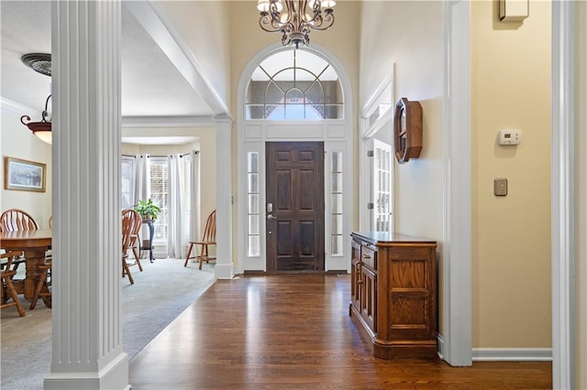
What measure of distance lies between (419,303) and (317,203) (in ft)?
10.9

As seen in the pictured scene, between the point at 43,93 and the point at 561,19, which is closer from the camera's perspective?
the point at 561,19

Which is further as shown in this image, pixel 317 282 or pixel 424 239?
pixel 317 282

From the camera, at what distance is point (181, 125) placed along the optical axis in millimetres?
6238

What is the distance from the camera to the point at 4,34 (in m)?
3.29

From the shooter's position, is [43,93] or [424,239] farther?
[43,93]

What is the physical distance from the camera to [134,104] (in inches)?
217

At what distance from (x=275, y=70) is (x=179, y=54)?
2768 mm

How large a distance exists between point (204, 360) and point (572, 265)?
2151mm

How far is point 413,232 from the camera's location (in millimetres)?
3055

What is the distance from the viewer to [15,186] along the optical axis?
575 cm

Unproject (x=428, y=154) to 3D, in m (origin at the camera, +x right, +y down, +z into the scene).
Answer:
(1.00, -0.30, 2.68)

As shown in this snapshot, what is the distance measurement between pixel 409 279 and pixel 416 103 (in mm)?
1345

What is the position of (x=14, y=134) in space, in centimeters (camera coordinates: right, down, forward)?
(-448, -98, 579)

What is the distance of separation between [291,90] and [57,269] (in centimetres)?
460

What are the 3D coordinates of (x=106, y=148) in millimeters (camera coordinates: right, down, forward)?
(-962, -239, 1859)

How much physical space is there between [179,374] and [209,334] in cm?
70

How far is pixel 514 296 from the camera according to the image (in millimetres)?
2396

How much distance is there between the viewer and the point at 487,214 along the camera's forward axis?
94.3 inches

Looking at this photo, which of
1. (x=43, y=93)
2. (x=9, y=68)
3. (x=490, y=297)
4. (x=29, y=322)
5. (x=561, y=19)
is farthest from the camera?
(x=43, y=93)

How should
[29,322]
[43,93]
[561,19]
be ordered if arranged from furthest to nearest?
[43,93], [29,322], [561,19]

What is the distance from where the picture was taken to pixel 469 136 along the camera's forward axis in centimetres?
234

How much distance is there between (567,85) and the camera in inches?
55.3
